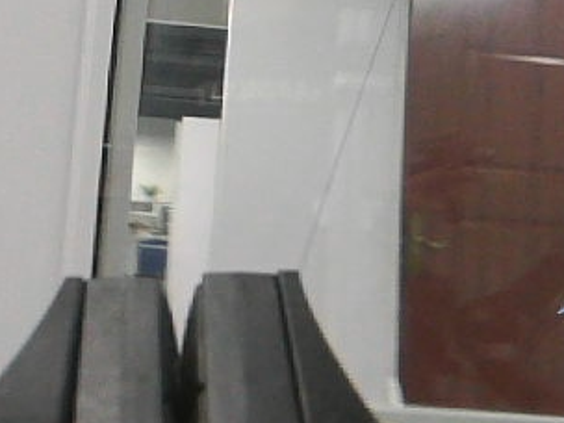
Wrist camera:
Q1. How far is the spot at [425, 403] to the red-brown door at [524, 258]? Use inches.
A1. 3.8 inches.

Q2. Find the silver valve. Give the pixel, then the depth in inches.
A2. I can't spot any silver valve.

